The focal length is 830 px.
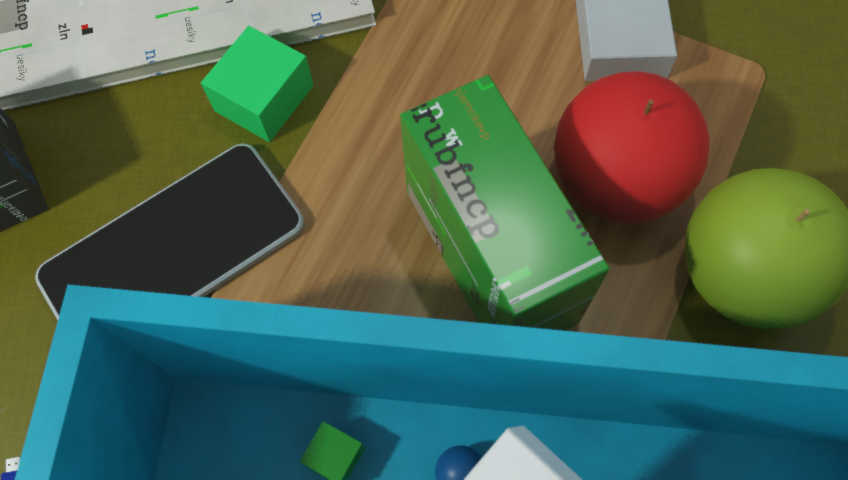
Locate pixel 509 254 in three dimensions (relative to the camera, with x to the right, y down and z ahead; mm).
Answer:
(38, 7, 372)

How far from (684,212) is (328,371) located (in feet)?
0.747

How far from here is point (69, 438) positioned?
326 millimetres

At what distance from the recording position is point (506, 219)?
0.378 metres

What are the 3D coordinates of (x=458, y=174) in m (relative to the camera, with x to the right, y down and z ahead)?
(0.016, -0.031, 0.387)

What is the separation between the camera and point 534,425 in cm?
43.1

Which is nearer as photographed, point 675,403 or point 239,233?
point 675,403

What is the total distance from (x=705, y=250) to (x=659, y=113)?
2.83 inches

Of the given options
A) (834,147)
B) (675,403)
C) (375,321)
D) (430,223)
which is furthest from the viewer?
(834,147)

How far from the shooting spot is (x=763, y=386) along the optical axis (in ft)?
1.076

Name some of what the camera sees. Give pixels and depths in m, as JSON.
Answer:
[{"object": "block", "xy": [332, 453], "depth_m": 0.408}, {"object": "plug", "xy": [11, 468], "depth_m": 0.429}]

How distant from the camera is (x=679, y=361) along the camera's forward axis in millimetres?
324

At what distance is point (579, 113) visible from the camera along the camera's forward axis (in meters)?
0.431

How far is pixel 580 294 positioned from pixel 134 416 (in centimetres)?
21.7

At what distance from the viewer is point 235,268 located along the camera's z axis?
0.461 m

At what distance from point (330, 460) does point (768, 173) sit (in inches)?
10.20

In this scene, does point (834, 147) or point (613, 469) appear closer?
point (613, 469)

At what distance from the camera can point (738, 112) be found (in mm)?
500
